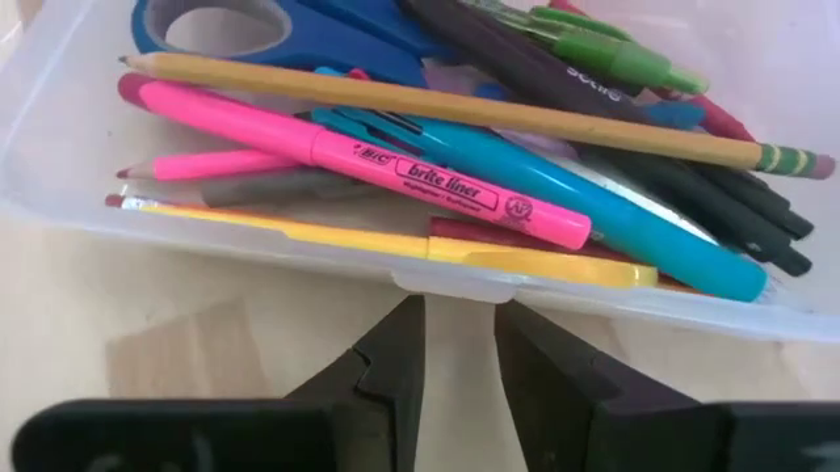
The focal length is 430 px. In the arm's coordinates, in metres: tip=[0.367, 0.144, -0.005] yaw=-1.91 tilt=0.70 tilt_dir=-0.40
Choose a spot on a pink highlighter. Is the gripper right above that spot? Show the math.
Pink highlighter: pixel (355, 155)
Where the gripper would land: (454, 321)
Gap right in the picture ~ -0.027 m
Gap up in the picture ~ 0.034 m
Picture right, in the arm's axes = (cos(yaw), sin(yaw)) = (cos(-1.91), sin(-1.91)) = (-0.333, -0.943)
Picture up, in the arm's axes = (-sin(yaw), cos(yaw)) = (0.943, -0.333)
Move = gap right * picture right + gap up * picture up = -0.027 * (-0.333, -0.943) + 0.034 * (0.943, -0.333) = (0.041, 0.014) m
Goal = tip + move = (0.367, 0.144) + (0.041, 0.014) = (0.408, 0.158) m
Length of the move = sqrt(0.041**2 + 0.014**2) = 0.043 m
Lined up (within 0.02 m)? 0.043 >= 0.02, so no
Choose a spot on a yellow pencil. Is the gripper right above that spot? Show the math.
Yellow pencil: pixel (458, 108)
Where the gripper would land: (454, 321)
Gap right in the picture ~ -0.003 m
Gap up in the picture ~ 0.045 m
Picture right, in the arm's axes = (cos(yaw), sin(yaw)) = (cos(-1.91), sin(-1.91)) = (-0.333, -0.943)
Picture up, in the arm's axes = (-sin(yaw), cos(yaw)) = (0.943, -0.333)
Move = gap right * picture right + gap up * picture up = -0.003 * (-0.333, -0.943) + 0.045 * (0.943, -0.333) = (0.043, -0.012) m
Goal = tip + move = (0.367, 0.144) + (0.043, -0.012) = (0.410, 0.132) m
Length of the move = sqrt(0.043**2 + (-0.012)**2) = 0.045 m
Lined up (within 0.02 m)? 0.045 >= 0.02, so no
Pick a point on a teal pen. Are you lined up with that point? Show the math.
Teal pen: pixel (576, 197)
Where the gripper would land: (454, 321)
Gap right in the picture ~ 0.026 m
Gap up in the picture ~ 0.025 m
Picture right, in the arm's axes = (cos(yaw), sin(yaw)) = (cos(-1.91), sin(-1.91)) = (-0.333, -0.943)
Picture up, in the arm's axes = (-sin(yaw), cos(yaw)) = (0.943, -0.333)
Move = gap right * picture right + gap up * picture up = 0.026 * (-0.333, -0.943) + 0.025 * (0.943, -0.333) = (0.015, -0.033) m
Goal = tip + move = (0.367, 0.144) + (0.015, -0.033) = (0.382, 0.111) m
Length of the move = sqrt(0.015**2 + (-0.033)**2) = 0.036 m
Lined up (within 0.02 m)? 0.036 >= 0.02, so no
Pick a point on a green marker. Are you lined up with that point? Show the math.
Green marker: pixel (610, 64)
Where the gripper would land: (454, 321)
Gap right in the picture ~ 0.040 m
Gap up in the picture ~ 0.066 m
Picture right, in the arm's axes = (cos(yaw), sin(yaw)) = (cos(-1.91), sin(-1.91)) = (-0.333, -0.943)
Picture up, in the arm's axes = (-sin(yaw), cos(yaw)) = (0.943, -0.333)
Move = gap right * picture right + gap up * picture up = 0.040 * (-0.333, -0.943) + 0.066 * (0.943, -0.333) = (0.049, -0.060) m
Goal = tip + move = (0.367, 0.144) + (0.049, -0.060) = (0.416, 0.084) m
Length of the move = sqrt(0.049**2 + (-0.060)**2) = 0.077 m
Lined up (within 0.02 m)? 0.077 >= 0.02, so no
